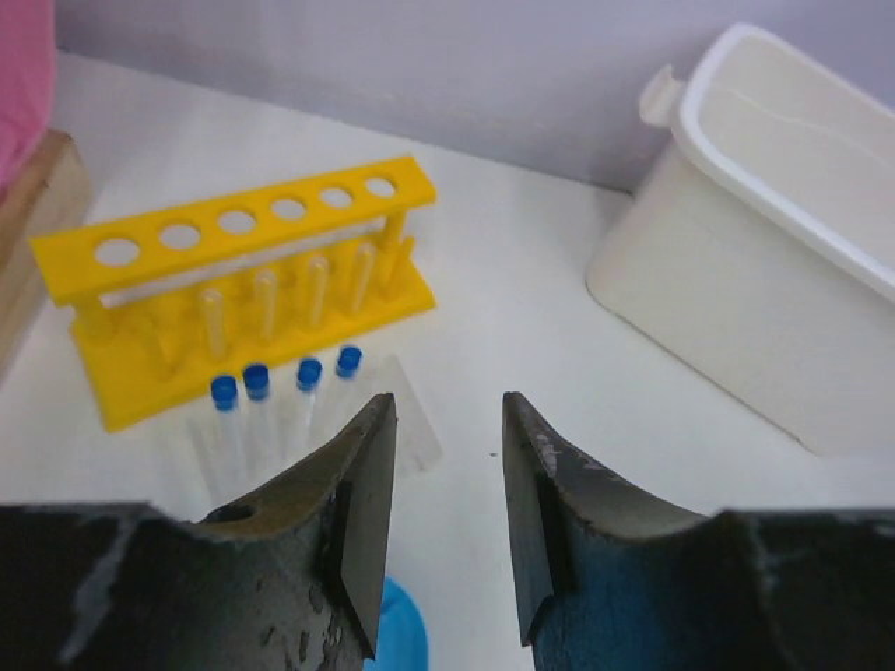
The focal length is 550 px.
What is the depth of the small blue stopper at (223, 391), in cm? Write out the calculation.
Actual size ≈ 1.8 cm
Edge pixels: (223, 375), (223, 410)
Size in the image = 410 − 375 = 35 px
Depth = focal length × actual size / size in the image = 550 × 1.8 / 35 = 28.3 cm
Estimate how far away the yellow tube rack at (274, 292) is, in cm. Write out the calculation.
Actual size ≈ 24.3 cm
Edge pixels: (72, 335), (434, 194)
Size in the image = √((434 − 72)² + (335 − 194)²) = 388 px
Depth = focal length × actual size / size in the image = 550 × 24.3 / 388 = 34.4 cm
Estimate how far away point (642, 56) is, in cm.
48.1
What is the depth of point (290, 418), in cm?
35.7
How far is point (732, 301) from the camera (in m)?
0.41
